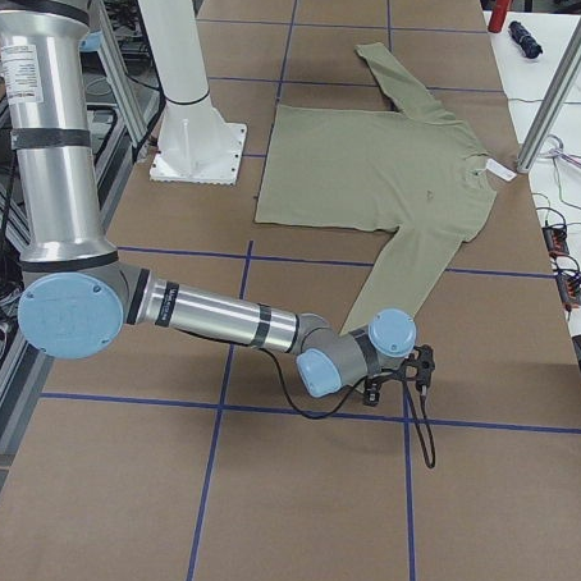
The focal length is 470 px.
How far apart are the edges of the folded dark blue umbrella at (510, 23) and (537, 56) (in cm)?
24.8
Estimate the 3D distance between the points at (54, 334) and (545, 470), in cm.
92.3
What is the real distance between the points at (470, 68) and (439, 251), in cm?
91.1
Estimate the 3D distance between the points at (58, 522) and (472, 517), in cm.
78.4
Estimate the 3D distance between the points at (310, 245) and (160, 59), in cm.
59.5
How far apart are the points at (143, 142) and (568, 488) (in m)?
1.397
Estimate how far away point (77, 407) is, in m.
1.018
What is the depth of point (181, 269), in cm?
123.0
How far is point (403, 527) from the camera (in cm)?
88.9
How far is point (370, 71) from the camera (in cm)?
174.4
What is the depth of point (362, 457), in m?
0.959
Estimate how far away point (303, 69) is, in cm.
176.6
